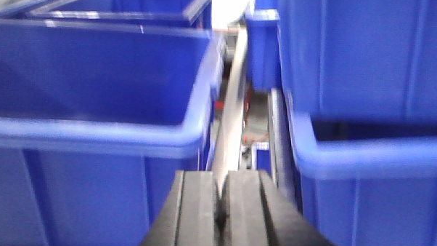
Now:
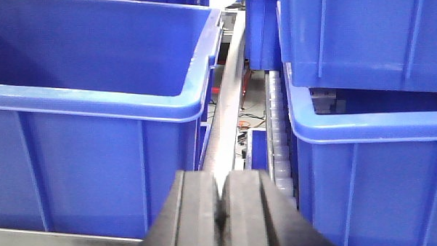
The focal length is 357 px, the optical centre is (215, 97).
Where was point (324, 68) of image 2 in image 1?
[324, 98]
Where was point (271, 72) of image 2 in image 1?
[273, 91]
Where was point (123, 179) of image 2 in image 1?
[127, 211]
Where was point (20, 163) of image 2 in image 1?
[25, 196]
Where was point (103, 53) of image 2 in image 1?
[107, 79]
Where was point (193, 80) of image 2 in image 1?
[195, 109]
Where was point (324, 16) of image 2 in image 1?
[323, 46]
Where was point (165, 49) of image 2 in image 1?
[168, 74]
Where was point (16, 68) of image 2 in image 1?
[22, 94]
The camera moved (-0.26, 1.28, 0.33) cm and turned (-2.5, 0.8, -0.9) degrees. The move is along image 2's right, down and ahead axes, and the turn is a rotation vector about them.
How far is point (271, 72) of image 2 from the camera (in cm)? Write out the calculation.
In image 1: (273, 91)
Lens distortion: small
With the camera's turn undone = (273, 91) rotated by (2.5, -0.8, 0.9) degrees = (268, 76)
Shift in y = 76 - 72 = 4 px, too small to triangulate
Depth by eye ≈ 82.4 cm
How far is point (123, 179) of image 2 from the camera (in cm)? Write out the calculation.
In image 1: (127, 211)
Lens distortion: small
With the camera's turn undone = (127, 211) rotated by (2.5, -0.8, 0.9) degrees = (121, 193)
Shift in y = 193 - 179 = 14 px
Pixels from centre = 193 - 97 = 96 px
Depth = (focal length * move down - pixels from centre * move ahead) / shift = (357 * 1.28 - 96 * 0.33) / 14 = (456.96 - 31.68) / 14 = 425.28 / 14 = 30.4 cm
